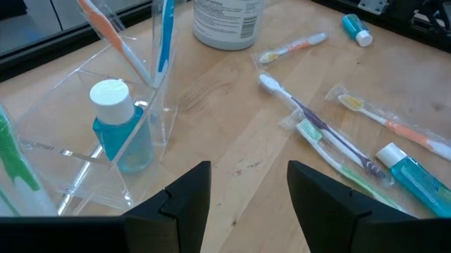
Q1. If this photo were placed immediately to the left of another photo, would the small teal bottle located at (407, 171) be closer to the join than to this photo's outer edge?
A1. yes

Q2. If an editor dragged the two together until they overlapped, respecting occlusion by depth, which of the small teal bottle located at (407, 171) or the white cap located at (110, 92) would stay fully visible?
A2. the white cap

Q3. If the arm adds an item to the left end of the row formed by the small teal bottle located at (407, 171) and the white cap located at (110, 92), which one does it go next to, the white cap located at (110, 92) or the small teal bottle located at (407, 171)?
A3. the white cap

